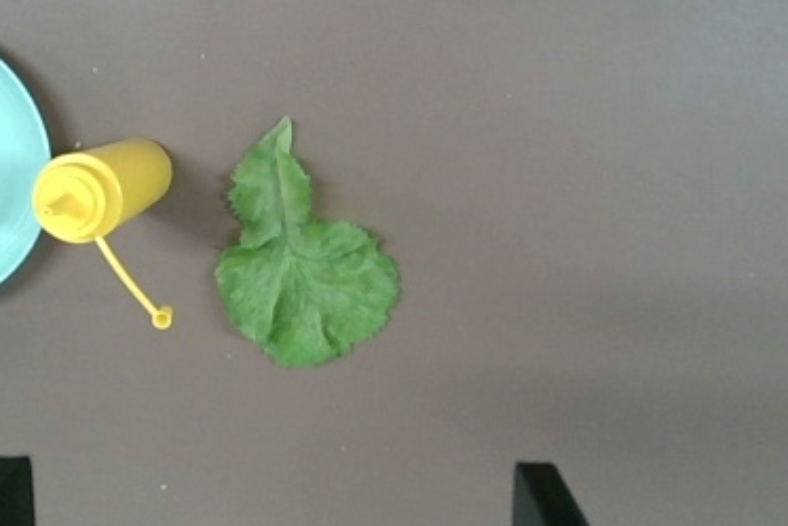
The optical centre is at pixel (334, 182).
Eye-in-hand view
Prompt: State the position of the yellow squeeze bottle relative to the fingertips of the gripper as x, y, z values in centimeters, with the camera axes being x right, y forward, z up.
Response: (-11.4, 24.9, 5.6)

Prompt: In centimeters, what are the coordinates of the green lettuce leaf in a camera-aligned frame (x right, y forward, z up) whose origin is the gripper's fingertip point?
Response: (-0.7, 39.7, -1.1)

